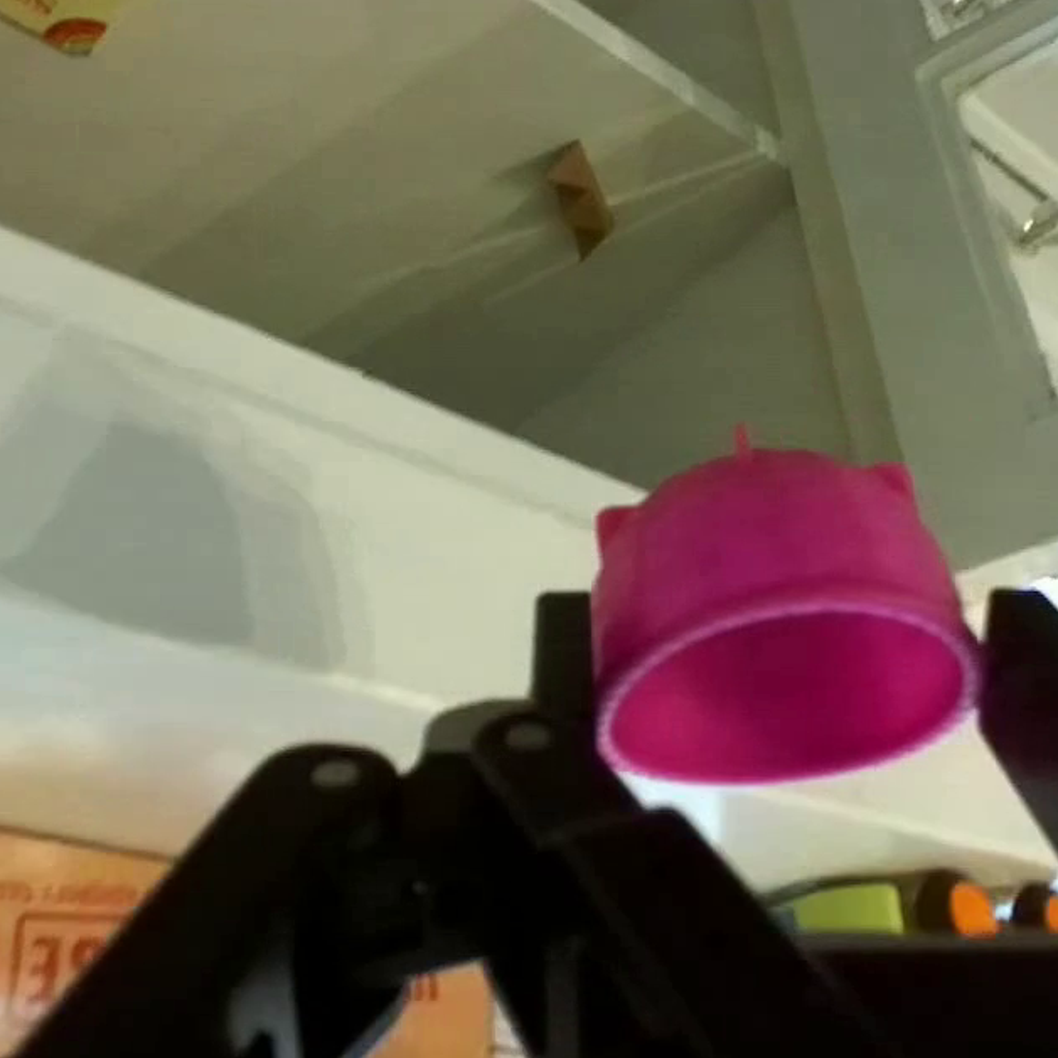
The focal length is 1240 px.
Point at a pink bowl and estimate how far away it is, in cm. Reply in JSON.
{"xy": [785, 646], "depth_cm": 19.4}
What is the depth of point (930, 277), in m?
0.52
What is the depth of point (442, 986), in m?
0.38
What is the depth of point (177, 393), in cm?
25.2
